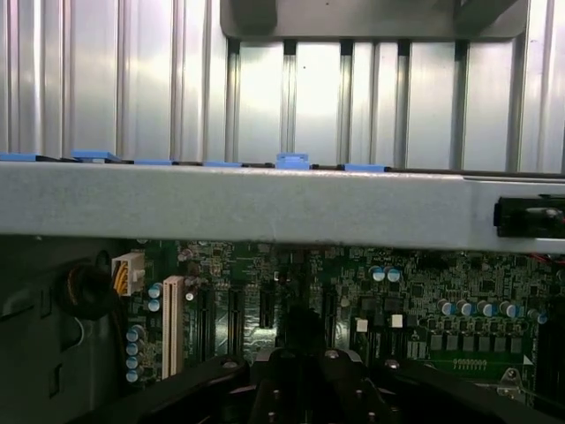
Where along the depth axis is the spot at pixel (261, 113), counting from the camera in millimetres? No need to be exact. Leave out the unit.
243
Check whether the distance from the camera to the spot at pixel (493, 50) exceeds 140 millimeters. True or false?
true
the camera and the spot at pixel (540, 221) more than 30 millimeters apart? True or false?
true
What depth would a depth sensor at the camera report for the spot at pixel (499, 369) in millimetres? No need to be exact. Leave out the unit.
228
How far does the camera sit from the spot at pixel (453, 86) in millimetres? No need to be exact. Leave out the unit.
241
